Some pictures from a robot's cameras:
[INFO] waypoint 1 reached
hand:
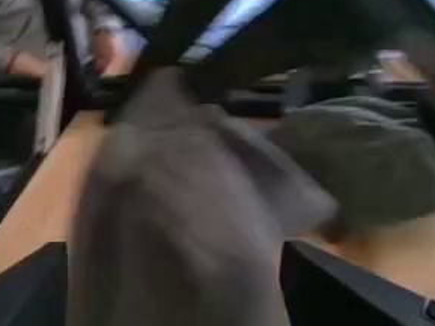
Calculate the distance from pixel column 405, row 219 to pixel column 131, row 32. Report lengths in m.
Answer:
about 0.411 metres
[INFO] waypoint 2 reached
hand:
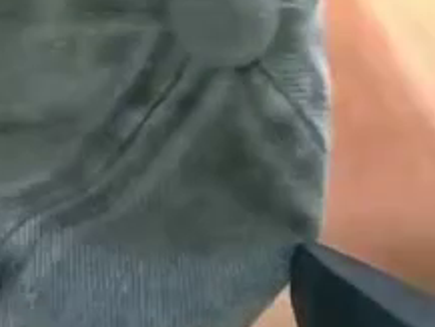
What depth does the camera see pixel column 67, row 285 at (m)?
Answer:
about 0.106 metres
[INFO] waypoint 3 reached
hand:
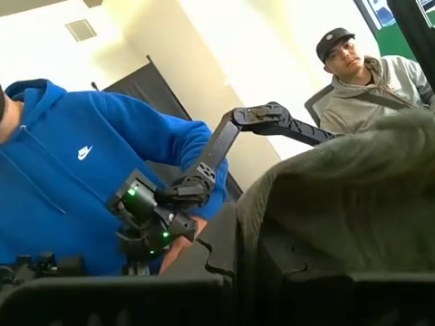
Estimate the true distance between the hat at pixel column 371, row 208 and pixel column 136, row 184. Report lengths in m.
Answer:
about 0.457 metres
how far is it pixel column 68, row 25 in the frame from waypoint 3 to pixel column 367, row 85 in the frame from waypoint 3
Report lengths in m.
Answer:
about 2.907 metres
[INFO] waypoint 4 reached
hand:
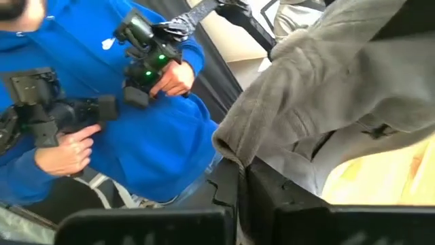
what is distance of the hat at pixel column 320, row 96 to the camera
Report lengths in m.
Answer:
about 0.123 metres
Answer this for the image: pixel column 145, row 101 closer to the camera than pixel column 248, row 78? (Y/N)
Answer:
Y
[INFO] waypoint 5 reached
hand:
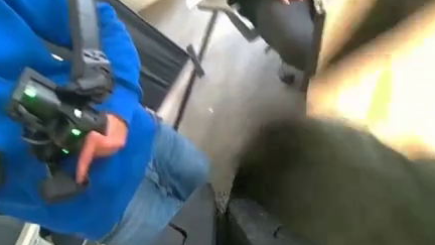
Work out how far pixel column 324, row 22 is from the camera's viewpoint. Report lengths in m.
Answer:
about 0.653 metres
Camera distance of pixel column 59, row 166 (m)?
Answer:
about 0.534 metres
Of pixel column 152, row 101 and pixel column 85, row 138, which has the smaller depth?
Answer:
pixel column 85, row 138
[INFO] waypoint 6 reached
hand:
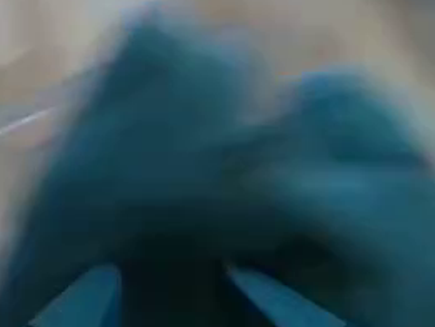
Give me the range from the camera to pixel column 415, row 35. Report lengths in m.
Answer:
about 0.305 metres
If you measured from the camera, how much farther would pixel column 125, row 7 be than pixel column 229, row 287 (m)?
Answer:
about 0.199 metres
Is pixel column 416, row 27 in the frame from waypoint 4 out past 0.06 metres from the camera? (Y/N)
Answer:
Y
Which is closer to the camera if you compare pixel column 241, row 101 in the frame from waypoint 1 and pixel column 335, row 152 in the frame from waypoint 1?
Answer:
pixel column 335, row 152 in the frame from waypoint 1
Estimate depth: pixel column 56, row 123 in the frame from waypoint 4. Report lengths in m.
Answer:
about 0.464 metres
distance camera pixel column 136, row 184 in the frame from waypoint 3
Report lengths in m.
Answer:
about 0.521 metres
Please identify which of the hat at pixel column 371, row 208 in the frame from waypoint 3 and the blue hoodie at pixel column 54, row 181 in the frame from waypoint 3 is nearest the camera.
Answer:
the hat
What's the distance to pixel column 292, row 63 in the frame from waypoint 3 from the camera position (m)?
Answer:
about 3.184 metres
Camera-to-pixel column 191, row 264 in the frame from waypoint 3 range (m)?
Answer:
about 0.062 metres
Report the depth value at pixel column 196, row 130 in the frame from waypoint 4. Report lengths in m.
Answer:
about 0.803 metres
